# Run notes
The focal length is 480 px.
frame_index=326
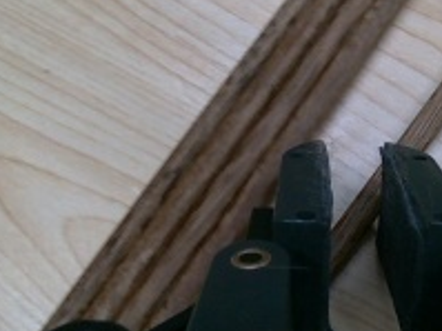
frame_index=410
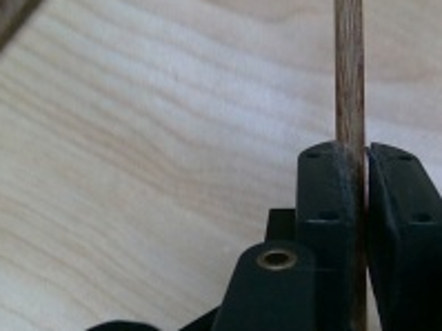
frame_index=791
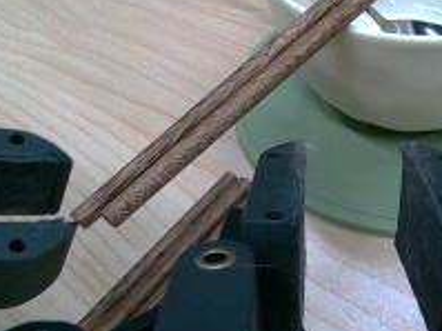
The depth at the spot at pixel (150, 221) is 0.199 meters.
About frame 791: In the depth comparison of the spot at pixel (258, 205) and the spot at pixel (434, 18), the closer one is the spot at pixel (258, 205).
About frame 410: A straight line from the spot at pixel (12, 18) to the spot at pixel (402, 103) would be 0.137 meters long.
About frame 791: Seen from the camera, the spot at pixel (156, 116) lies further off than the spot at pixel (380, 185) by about 0.059 meters.
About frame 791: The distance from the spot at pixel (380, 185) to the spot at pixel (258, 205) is 0.114 meters.
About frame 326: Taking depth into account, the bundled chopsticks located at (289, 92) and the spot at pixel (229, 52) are 0.024 meters apart.
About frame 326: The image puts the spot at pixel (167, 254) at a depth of 0.112 meters.
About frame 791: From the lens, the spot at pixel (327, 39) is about 0.137 meters away.
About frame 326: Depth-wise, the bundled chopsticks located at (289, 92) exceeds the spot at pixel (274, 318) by 0.062 meters.
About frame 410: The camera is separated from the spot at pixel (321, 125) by 0.160 meters.
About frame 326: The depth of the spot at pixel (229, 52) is 0.135 meters.
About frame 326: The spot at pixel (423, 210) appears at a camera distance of 0.070 meters.
